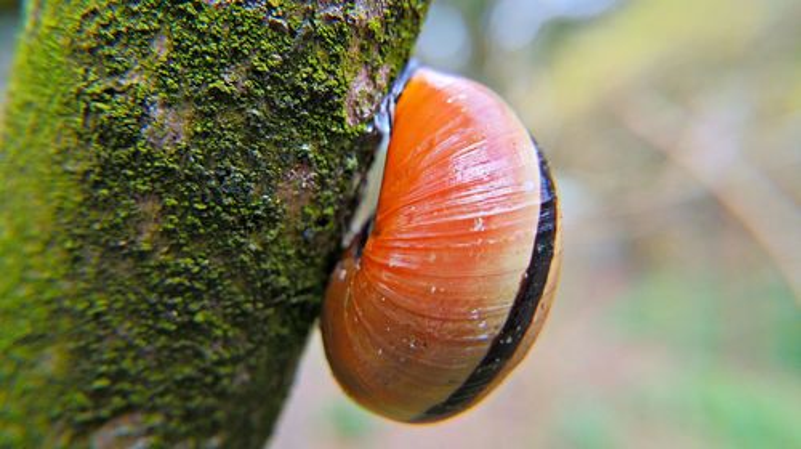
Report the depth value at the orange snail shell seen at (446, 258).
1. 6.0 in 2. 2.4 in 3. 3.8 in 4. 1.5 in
4
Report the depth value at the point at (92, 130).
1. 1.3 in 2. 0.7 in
1
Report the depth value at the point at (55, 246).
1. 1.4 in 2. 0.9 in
1
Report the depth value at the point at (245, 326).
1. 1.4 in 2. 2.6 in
1
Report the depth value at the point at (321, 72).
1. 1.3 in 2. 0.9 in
1
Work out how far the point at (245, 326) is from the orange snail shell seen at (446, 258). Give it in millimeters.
12 mm.
